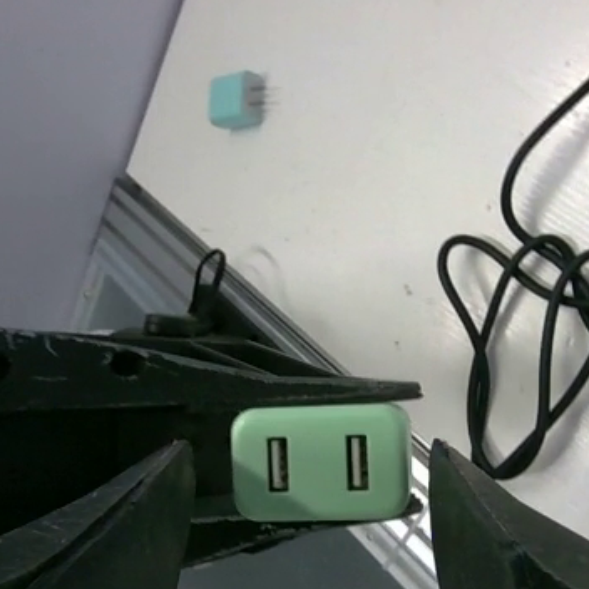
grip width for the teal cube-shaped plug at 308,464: 2.6 centimeters
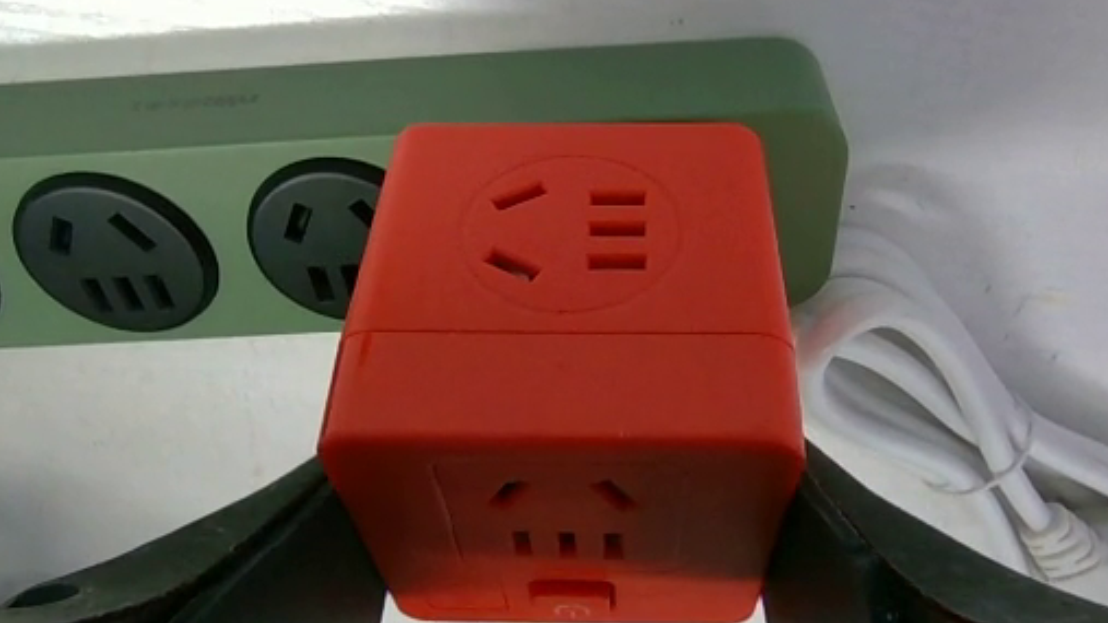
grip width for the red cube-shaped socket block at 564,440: 5.6 centimeters
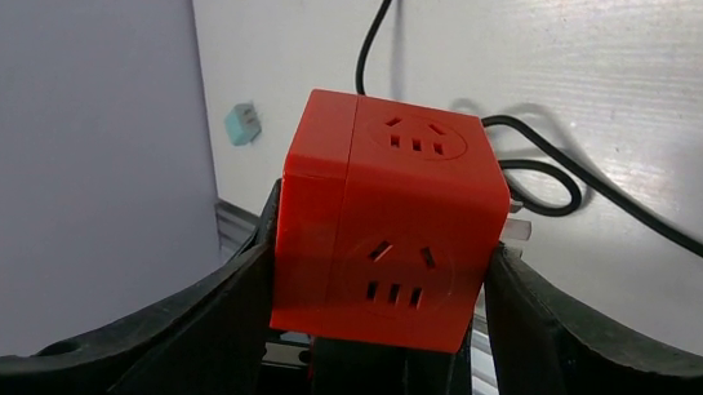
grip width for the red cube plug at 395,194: 5.7 centimeters
